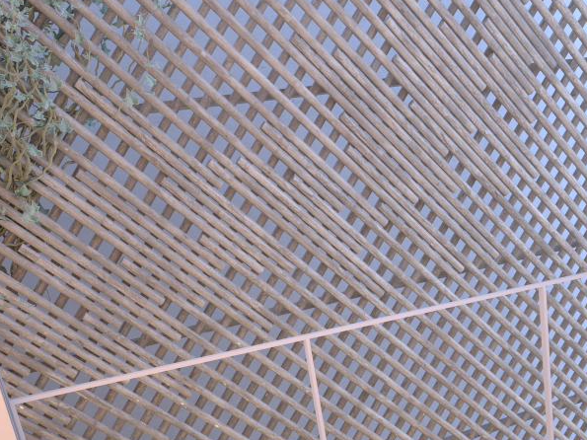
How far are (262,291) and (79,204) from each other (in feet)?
2.47

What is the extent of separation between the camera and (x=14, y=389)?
288 cm

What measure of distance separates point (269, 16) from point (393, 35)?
1.25 m

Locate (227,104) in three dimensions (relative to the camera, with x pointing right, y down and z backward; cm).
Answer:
(-23, -38, -326)

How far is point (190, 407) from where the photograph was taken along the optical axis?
314cm

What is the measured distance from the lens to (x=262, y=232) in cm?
330

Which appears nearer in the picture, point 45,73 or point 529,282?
point 45,73

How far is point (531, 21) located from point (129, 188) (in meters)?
1.86

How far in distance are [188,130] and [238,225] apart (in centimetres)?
35

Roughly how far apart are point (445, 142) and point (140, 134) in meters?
1.27

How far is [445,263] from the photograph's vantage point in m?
3.66

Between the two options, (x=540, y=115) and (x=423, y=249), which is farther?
(x=540, y=115)

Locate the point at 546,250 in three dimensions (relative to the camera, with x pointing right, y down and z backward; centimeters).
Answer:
(117, 12, -390)

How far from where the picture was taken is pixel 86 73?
120 inches

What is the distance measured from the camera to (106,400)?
3071 mm

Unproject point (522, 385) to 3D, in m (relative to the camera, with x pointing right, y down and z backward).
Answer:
(1.10, 0.74, -3.84)

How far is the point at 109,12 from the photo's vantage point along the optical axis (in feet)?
10.4

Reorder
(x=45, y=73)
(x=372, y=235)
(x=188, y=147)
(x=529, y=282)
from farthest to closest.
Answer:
(x=372, y=235) → (x=188, y=147) → (x=529, y=282) → (x=45, y=73)

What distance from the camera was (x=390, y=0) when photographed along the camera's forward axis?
3582 millimetres

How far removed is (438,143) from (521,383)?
1155 millimetres

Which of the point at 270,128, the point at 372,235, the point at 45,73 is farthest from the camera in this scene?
the point at 372,235

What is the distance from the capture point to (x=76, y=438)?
2.95 m
